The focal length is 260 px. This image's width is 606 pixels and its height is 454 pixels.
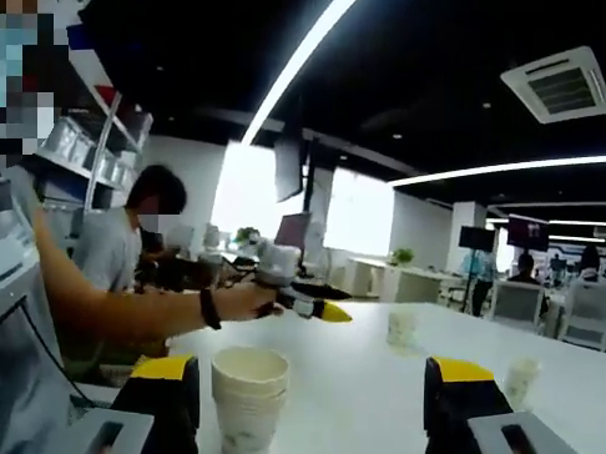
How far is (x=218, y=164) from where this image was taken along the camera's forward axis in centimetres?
500.2

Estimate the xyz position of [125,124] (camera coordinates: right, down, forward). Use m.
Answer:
(-2.361, -1.411, 2.747)

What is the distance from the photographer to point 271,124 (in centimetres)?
426.3

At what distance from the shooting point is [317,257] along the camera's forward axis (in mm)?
5584

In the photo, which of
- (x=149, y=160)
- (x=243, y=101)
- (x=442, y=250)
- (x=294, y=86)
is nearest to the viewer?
(x=294, y=86)

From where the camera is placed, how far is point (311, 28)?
1644 millimetres

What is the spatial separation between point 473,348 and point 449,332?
0.541ft

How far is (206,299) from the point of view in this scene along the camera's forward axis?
17.06 inches

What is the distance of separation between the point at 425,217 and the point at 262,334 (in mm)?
6904

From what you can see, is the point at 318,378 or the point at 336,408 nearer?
the point at 336,408

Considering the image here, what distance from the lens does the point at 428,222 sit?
21.608ft

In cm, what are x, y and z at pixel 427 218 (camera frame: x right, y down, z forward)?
(334.2, -25.3, 658.3)

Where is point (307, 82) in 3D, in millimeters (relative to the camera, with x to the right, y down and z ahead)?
(53, -1883, 3083)

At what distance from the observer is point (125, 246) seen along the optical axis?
85.4cm

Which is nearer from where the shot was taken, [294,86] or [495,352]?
[495,352]

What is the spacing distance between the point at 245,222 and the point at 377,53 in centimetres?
385.0

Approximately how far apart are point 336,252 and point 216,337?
535.3 cm

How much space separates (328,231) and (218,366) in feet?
18.348

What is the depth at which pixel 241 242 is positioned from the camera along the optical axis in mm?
3045

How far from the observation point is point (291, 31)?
2155 mm

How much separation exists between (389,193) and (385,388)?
6357 mm

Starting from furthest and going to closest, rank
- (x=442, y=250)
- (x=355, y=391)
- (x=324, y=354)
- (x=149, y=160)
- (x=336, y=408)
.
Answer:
1. (x=442, y=250)
2. (x=149, y=160)
3. (x=324, y=354)
4. (x=355, y=391)
5. (x=336, y=408)

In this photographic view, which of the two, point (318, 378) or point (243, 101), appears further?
point (243, 101)
